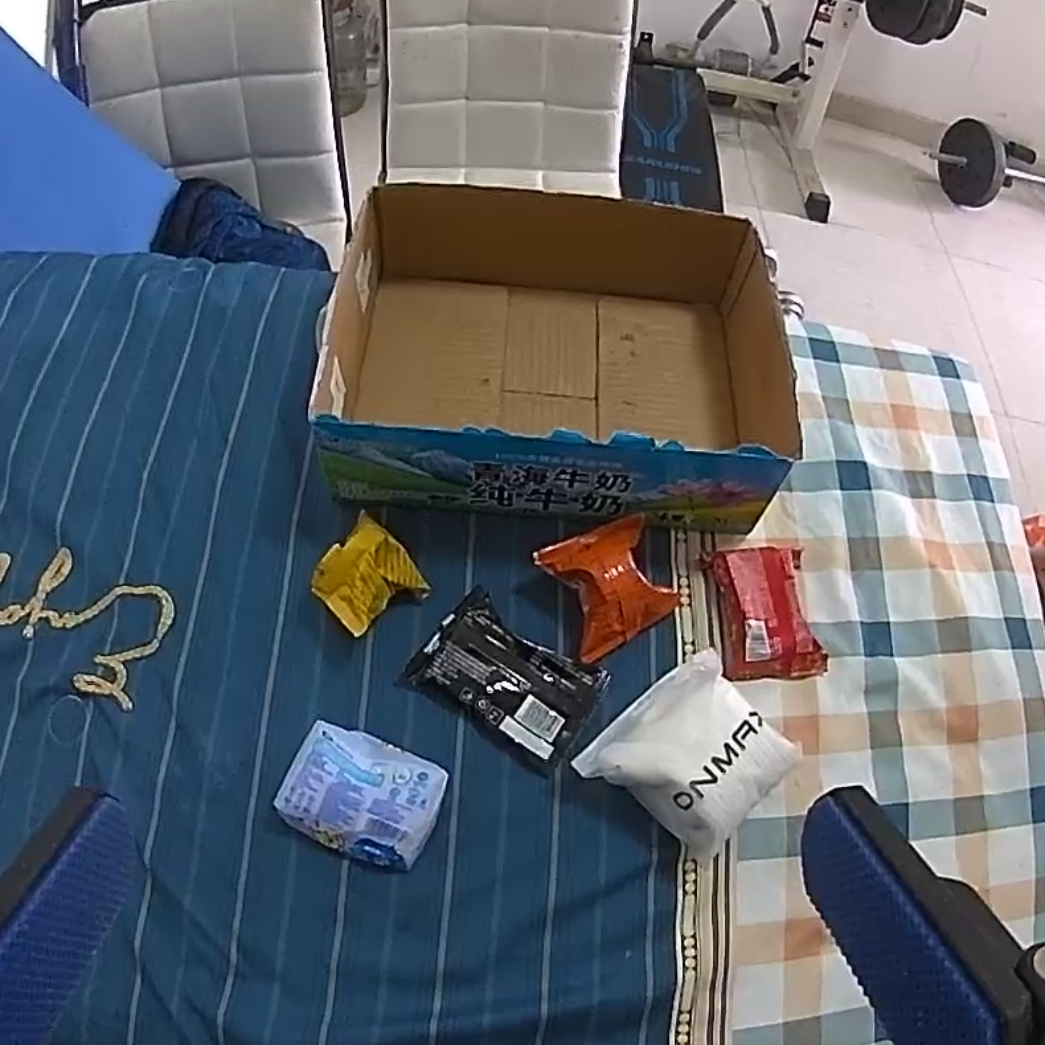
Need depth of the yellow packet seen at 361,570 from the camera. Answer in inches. Measured from the camera, the yellow packet seen at 361,570 is 20.3 in away.
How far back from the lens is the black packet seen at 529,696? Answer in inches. The black packet seen at 529,696 lies at roughly 20.4 in from the camera.
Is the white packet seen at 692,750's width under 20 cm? Yes
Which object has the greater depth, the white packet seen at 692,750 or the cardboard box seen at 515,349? Seen from the camera, of the white packet seen at 692,750 and the cardboard box seen at 515,349 the further one is the cardboard box.
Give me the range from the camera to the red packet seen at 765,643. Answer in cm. The camera is separated from the red packet seen at 765,643 by 52.6 cm.
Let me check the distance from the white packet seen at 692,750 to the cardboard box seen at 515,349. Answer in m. Between the white packet seen at 692,750 and the cardboard box seen at 515,349, the distance is 0.357 m.
